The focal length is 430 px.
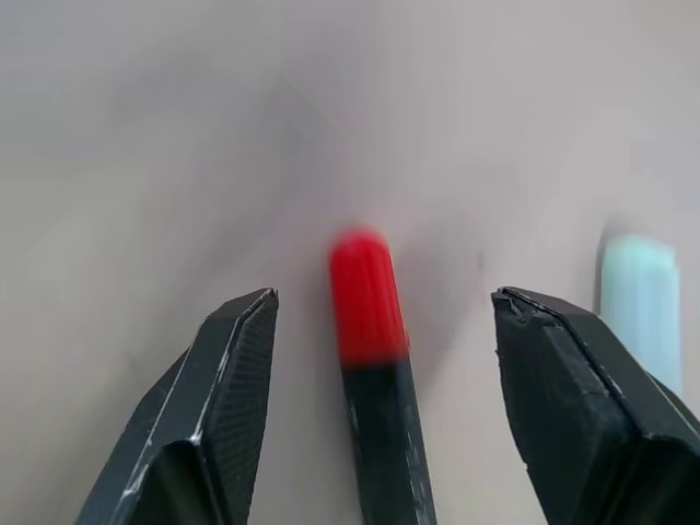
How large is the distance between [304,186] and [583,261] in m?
0.104

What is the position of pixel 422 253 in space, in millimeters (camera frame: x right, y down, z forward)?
(23, -3, 130)

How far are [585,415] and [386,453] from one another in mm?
58

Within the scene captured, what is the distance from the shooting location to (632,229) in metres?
0.165

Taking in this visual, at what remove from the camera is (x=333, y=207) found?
0.123 m

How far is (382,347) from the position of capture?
11.1 centimetres

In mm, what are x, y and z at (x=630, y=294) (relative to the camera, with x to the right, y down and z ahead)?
(104, 12, 156)

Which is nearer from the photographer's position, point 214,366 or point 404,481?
point 214,366

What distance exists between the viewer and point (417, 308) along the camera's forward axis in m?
0.125

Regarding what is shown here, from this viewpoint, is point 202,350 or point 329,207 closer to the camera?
point 202,350

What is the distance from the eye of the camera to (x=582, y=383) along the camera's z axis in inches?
2.46

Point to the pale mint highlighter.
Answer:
(642, 305)

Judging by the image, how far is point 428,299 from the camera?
12.7cm

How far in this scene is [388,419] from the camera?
0.353ft

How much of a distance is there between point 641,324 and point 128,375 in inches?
6.53

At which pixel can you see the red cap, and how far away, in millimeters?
(362, 296), 113 millimeters

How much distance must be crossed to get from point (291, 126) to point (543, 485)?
0.104 m

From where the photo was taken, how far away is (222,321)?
76mm

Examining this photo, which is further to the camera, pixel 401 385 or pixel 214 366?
pixel 401 385
